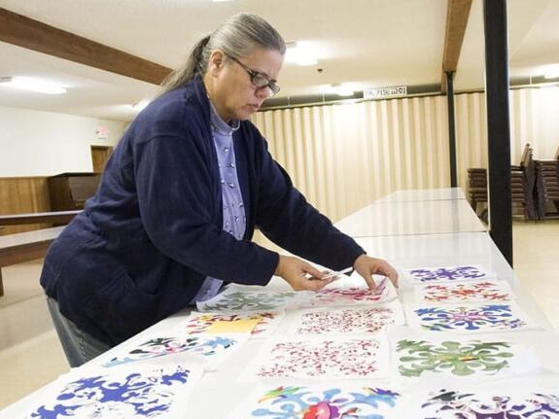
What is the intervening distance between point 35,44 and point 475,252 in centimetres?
523

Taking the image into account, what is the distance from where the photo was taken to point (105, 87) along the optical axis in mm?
9862

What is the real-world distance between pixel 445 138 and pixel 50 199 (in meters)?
7.56

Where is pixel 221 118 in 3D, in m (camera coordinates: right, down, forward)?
(-0.14, -0.23, 1.68)

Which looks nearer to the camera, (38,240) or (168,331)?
(168,331)

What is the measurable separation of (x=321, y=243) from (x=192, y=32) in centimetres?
550

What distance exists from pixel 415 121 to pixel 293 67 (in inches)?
157

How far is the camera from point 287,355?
1208mm

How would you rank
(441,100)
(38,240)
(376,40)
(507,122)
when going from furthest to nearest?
1. (441,100)
2. (376,40)
3. (38,240)
4. (507,122)

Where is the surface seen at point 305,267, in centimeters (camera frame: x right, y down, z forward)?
(7, 15, 162)

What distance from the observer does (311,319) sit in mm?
1483

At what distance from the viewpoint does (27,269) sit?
31.7 feet

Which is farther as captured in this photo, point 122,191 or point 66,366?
point 66,366

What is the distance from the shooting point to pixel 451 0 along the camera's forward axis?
5.61 meters

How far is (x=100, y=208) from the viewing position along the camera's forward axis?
164 centimetres

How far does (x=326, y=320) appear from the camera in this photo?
1464 millimetres

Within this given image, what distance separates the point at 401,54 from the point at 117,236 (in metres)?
8.02

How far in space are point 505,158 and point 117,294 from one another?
1.93 metres

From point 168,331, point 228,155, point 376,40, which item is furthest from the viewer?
point 376,40

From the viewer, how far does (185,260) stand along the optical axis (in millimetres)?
1468

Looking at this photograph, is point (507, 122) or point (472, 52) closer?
point (507, 122)

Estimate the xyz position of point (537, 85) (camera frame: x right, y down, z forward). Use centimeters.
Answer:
(487, -233, 1198)

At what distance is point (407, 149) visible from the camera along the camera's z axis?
12.8 m
